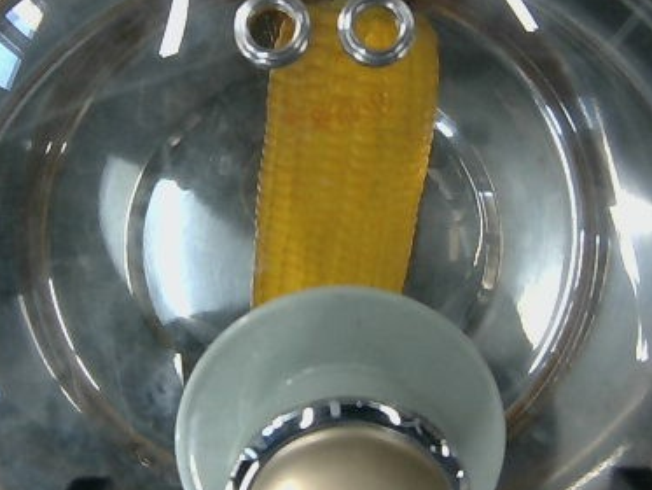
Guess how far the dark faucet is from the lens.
not in the image

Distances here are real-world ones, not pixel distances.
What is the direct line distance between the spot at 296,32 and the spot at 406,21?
3.0 centimeters

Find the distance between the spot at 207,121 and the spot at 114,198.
4.0 centimeters

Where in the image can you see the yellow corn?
343,172

